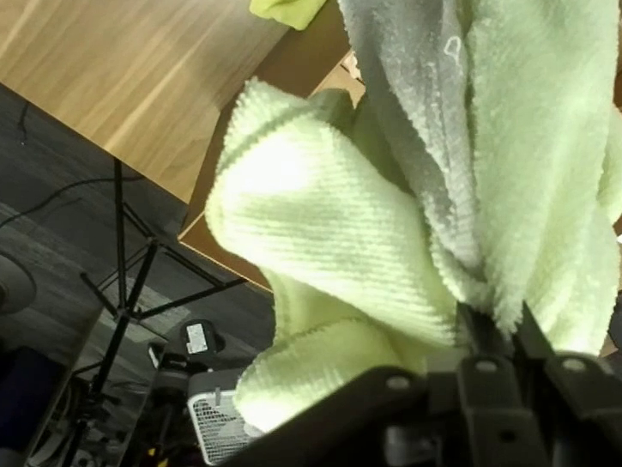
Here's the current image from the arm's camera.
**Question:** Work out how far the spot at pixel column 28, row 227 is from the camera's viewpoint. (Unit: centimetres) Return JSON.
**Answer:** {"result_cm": 209.7}

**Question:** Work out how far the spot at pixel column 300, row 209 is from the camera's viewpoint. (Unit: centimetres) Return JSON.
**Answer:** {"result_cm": 16.1}

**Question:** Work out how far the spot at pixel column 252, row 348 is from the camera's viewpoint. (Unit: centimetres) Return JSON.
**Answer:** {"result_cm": 245.9}

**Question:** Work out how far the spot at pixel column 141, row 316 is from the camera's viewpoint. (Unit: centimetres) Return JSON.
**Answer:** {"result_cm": 179.0}

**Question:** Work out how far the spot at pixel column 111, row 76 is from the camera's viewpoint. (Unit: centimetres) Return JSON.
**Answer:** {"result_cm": 88.5}

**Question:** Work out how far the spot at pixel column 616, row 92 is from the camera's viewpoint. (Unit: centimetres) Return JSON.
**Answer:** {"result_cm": 77.6}

